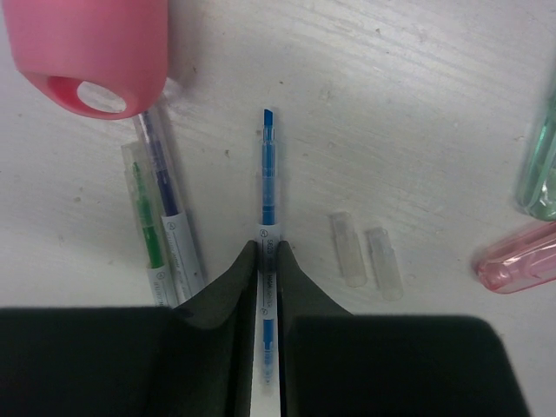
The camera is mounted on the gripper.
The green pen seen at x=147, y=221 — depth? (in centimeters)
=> About 14cm from the camera.
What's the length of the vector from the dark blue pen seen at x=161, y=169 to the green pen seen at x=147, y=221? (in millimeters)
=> Looks like 25mm.
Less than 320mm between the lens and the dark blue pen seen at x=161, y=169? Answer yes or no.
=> Yes
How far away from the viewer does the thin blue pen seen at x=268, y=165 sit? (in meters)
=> Around 0.14m.
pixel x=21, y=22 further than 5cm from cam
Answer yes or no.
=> Yes
